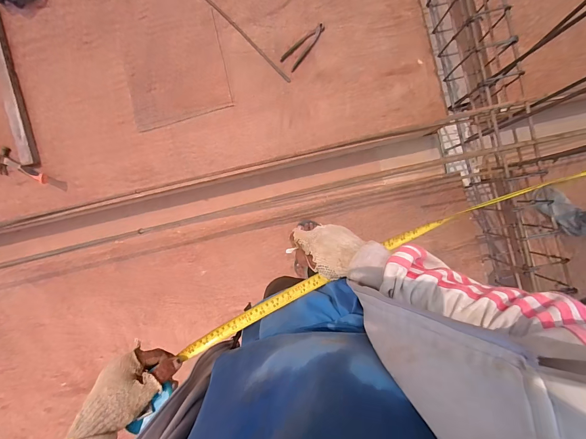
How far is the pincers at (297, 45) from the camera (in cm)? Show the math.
Edge pixels: (319, 23), (282, 62)
Physical span ≈ 23.0 cm
Span in the image = √((319 − 282)² + (62 − 23)²) = 54 px
Focal length ≈ 300 px
Distance = focal length × physical span ÷ span in the image = 300 × 23.0 ÷ 54 = 127.8 cm
